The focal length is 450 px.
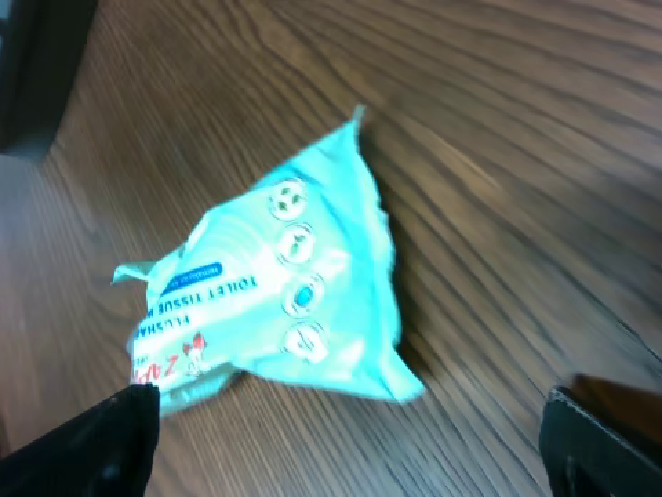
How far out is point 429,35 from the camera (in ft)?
0.460

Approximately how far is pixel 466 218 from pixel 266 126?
98 millimetres

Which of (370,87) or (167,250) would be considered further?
(167,250)

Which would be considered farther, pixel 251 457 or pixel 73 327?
pixel 73 327

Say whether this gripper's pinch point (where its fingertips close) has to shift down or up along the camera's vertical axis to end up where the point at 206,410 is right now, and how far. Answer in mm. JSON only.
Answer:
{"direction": "down", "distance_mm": 34}

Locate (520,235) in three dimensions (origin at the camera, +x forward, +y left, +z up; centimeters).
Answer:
(11.5, -5.0, 0.3)

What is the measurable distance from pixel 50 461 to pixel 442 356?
9.4 centimetres

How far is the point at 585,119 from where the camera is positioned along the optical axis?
10.8cm

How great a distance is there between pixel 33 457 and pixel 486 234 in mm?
107

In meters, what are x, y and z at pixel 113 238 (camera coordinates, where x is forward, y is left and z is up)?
(0.261, 0.125, 0.006)

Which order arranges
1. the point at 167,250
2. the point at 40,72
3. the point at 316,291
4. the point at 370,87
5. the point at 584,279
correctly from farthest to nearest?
the point at 40,72 > the point at 167,250 > the point at 370,87 > the point at 316,291 > the point at 584,279

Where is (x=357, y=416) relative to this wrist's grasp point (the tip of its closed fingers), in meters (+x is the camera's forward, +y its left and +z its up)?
(0.046, -0.005, -0.018)

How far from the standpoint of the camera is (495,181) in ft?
0.398

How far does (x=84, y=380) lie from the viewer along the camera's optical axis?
264 mm

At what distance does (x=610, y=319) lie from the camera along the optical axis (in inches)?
3.94

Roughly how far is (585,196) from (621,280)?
2.2 centimetres

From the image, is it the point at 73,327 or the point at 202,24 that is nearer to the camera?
the point at 202,24

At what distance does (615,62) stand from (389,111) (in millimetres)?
65

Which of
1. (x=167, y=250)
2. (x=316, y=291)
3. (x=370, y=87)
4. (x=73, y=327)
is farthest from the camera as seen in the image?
(x=73, y=327)

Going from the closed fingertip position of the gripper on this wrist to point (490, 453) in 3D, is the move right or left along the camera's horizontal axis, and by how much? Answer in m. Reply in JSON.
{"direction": "right", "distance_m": 0.038}

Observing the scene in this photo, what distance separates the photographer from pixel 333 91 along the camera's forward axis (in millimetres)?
164

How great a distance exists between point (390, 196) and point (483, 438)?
0.074 metres

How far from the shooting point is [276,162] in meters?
0.179

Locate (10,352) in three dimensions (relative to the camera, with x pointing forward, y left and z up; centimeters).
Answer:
(34.9, 24.5, -8.0)

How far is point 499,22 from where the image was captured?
126mm

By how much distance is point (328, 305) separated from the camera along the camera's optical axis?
0.126 meters

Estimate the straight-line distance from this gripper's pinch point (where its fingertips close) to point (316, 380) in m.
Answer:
0.035
